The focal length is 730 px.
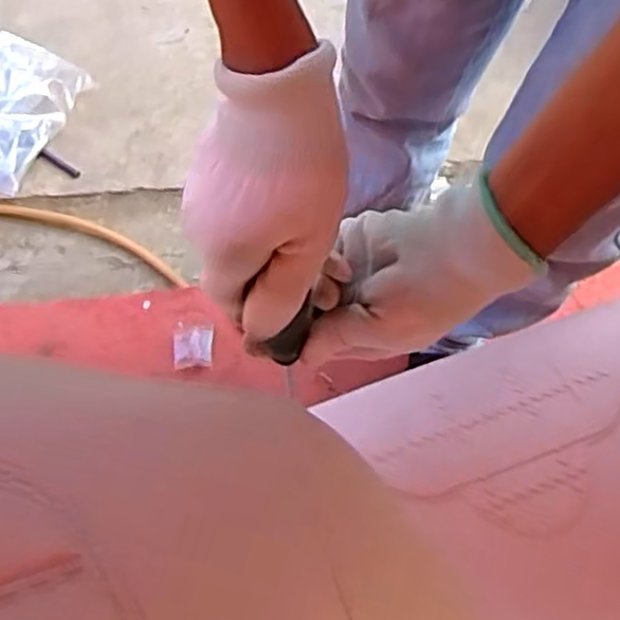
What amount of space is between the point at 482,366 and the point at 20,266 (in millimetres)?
776

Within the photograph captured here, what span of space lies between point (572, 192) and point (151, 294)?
778 mm

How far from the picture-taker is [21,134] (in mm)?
1147

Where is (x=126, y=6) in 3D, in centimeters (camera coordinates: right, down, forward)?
(-36.0, -59.5, 137.6)

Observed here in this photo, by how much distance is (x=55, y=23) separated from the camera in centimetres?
133.6

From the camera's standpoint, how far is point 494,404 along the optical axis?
22.08 inches

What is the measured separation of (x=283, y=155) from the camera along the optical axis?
0.943ft

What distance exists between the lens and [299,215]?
297mm

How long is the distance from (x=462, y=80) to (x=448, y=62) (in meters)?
0.031

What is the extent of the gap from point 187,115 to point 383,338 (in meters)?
0.955

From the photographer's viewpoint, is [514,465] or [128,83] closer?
[514,465]

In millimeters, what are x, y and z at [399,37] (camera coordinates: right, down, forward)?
(71, -217, 568)

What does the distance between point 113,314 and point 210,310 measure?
0.145m

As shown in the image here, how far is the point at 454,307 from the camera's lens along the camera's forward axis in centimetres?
35.5

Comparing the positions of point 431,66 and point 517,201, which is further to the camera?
point 431,66

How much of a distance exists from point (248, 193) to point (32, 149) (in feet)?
3.239

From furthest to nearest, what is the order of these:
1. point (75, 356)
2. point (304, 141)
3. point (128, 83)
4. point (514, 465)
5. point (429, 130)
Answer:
point (128, 83)
point (75, 356)
point (429, 130)
point (514, 465)
point (304, 141)

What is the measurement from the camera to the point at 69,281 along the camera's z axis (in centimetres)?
107.1

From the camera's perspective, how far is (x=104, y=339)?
0.991 meters

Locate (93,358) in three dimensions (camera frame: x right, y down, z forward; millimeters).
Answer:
(-293, 65, 977)

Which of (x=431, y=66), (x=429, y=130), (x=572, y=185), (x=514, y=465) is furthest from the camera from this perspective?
(x=429, y=130)

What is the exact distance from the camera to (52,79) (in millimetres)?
1201

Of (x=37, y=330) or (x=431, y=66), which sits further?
(x=37, y=330)
